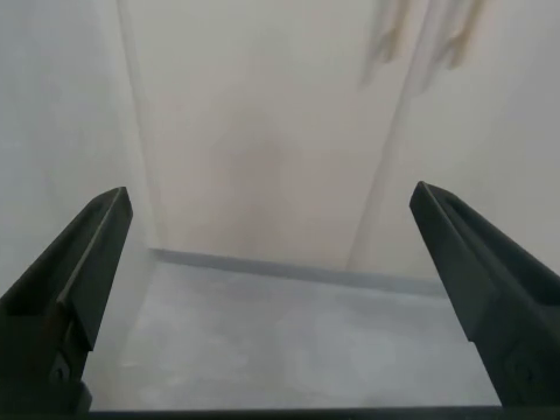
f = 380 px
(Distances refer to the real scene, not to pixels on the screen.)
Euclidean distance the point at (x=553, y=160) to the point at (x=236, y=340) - 620 mm
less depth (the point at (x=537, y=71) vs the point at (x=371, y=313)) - the point at (x=537, y=71)
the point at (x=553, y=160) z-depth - 606 mm
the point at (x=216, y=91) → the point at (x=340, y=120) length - 186 mm
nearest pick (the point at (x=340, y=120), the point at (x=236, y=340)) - the point at (x=340, y=120)
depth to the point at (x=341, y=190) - 668 mm
